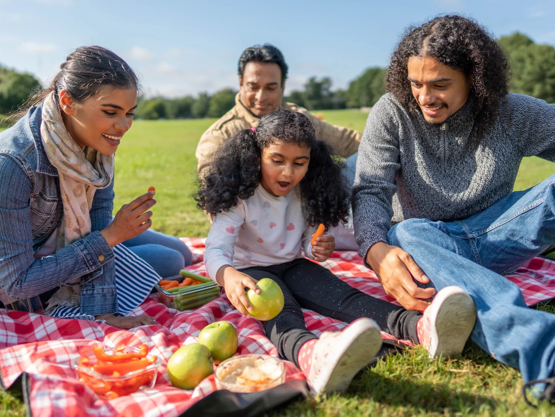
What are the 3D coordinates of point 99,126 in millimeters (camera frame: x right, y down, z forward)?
(-1018, -470, 2930)

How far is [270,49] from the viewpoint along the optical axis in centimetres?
497

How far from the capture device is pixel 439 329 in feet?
7.74

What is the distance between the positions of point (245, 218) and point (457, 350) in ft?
5.07

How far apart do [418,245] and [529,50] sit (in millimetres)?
69278

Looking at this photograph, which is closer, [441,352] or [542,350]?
[542,350]

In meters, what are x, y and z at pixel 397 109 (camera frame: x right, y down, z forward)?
(0.79, -0.65, 3.36)

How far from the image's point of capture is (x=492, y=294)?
2.31 m

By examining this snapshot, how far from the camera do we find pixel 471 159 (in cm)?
325

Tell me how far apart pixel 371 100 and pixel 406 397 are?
242 ft

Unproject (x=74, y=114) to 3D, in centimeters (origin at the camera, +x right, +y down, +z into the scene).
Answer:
(-116, -54, 293)

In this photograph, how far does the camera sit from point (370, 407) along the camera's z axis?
6.98ft

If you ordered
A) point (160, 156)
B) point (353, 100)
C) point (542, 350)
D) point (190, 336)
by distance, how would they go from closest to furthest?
1. point (542, 350)
2. point (190, 336)
3. point (160, 156)
4. point (353, 100)

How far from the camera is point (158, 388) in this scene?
236 centimetres

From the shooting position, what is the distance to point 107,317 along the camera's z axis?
3212 millimetres

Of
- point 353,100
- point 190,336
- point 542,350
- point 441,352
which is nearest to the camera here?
point 542,350

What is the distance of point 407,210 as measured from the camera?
3531 millimetres

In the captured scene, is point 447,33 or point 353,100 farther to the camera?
point 353,100

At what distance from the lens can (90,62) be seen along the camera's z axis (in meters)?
2.92

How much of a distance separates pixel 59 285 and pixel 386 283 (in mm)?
1969

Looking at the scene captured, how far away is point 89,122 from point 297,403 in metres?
1.91

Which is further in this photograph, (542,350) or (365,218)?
(365,218)

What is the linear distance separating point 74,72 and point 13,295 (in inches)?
51.4
